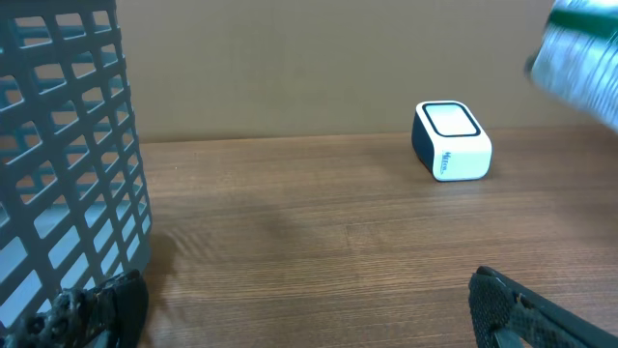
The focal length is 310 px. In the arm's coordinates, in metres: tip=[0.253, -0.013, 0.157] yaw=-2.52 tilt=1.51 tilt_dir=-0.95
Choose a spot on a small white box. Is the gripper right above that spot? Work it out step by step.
Small white box: at (451, 144)
Spot straight below the gripper: below the picture
Offset right in the picture ≈ 0.201 m
Offset up in the picture ≈ 0.346 m
Picture right, in the arm's axes = (cos(yaw), sin(yaw)) = (cos(-2.52), sin(-2.52)) = (-0.813, -0.582)
Picture up, in the arm's axes = (-sin(yaw), cos(yaw)) = (0.582, -0.813)
Move = offset right · picture right + offset up · picture up = 0.201 · (-0.813, -0.582) + 0.346 · (0.582, -0.813) = (0.038, -0.398) m
New position = tip + move = (0.253, -0.013) + (0.038, -0.398) = (0.291, -0.411) m
Distance to move = √(0.038² + (-0.398)²) = 0.400 m
Lined up (within 0.02 m)? 0.400 ≥ 0.02, so no
